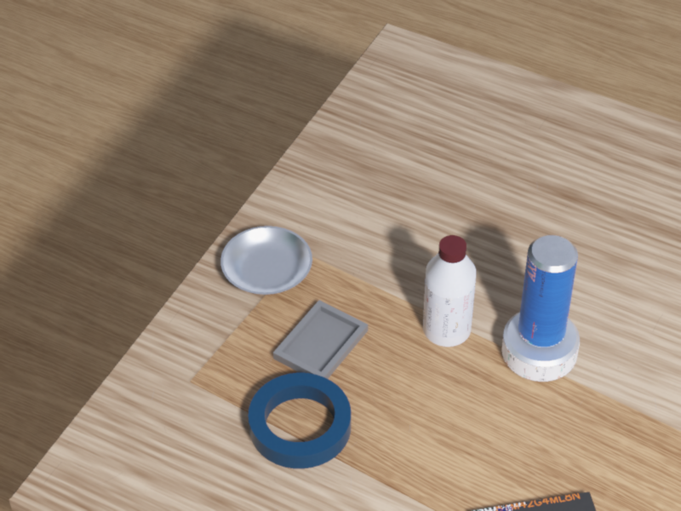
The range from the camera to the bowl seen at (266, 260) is 1.89m.
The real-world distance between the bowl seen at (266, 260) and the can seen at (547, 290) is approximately 0.37m.
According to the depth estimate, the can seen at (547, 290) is 1.69m from the camera.
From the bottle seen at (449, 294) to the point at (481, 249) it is 0.18m.
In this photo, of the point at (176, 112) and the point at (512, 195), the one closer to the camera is the point at (512, 195).
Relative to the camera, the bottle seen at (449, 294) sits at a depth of 1.74m.
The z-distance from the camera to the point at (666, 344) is 1.81m.
